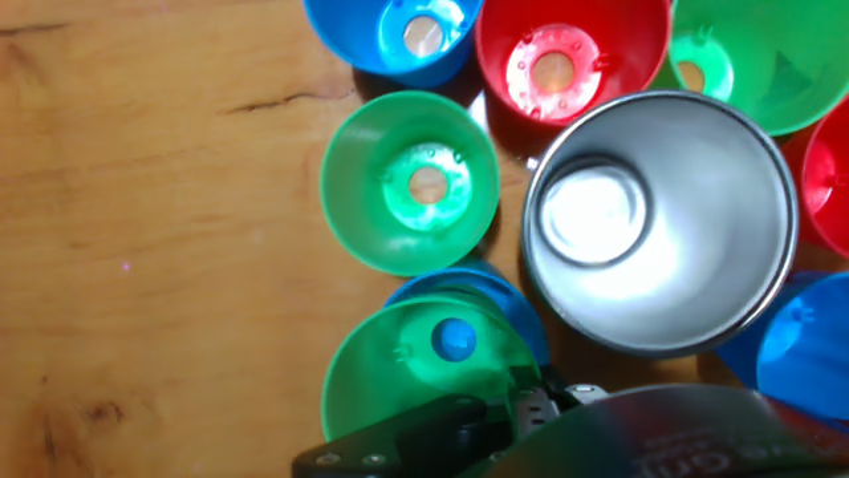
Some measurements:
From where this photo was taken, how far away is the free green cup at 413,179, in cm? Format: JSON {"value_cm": 34.3}
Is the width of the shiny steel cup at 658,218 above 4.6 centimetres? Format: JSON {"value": true}
